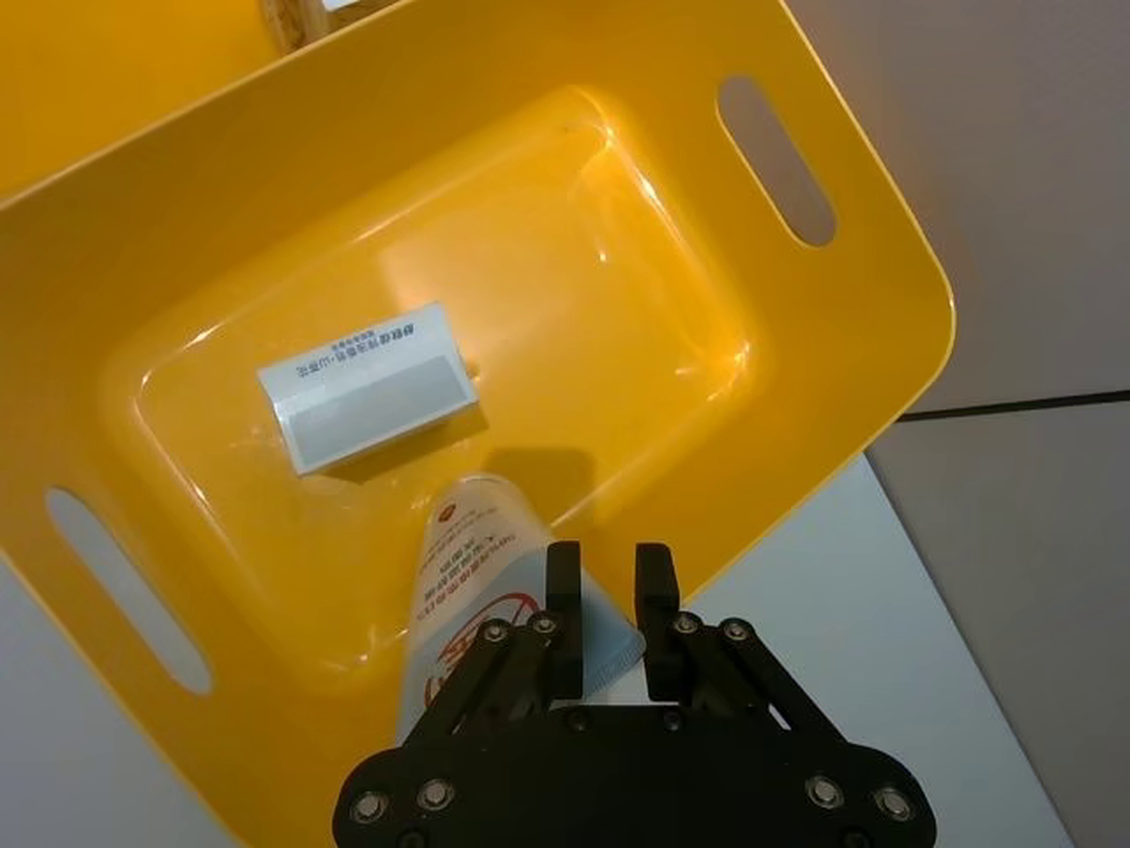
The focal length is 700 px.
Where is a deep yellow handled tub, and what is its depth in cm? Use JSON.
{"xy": [527, 166], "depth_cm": 34.1}
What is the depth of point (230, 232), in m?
0.263
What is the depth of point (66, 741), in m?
0.274
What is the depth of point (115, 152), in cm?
18.9
